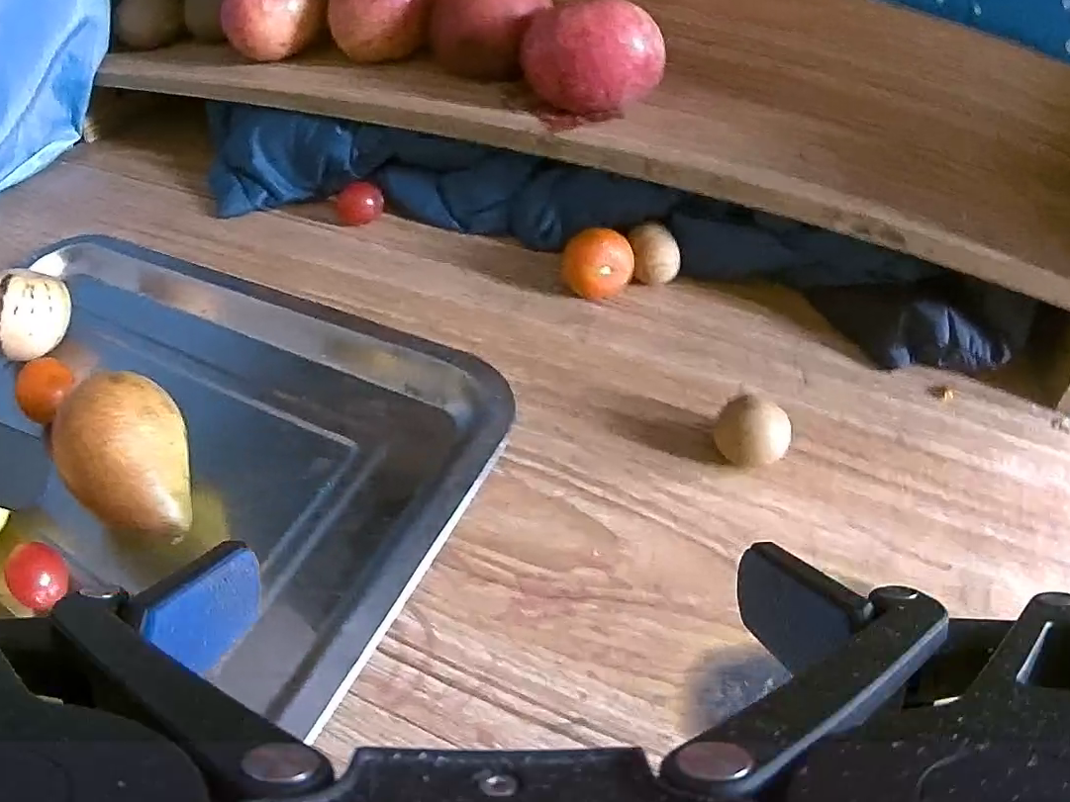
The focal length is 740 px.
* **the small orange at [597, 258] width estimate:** 1.3 in
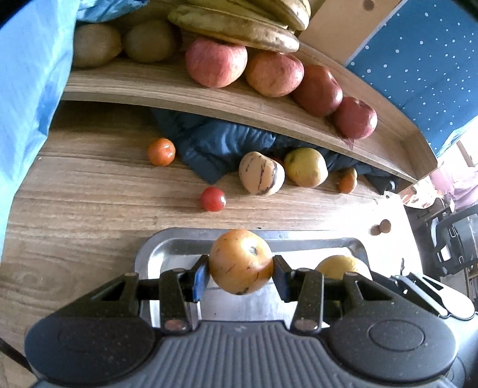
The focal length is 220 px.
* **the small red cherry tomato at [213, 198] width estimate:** 1.0 in
